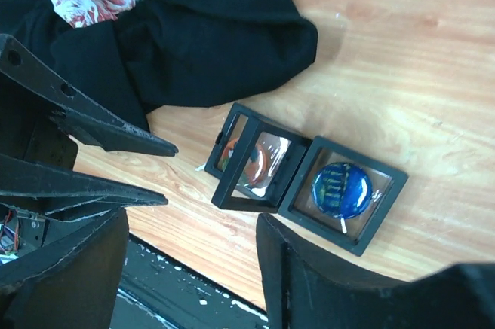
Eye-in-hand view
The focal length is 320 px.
How far past the fingertips, in the pointing direction, is the garment at (x=196, y=52)? Give it in meters. Number only. 0.174
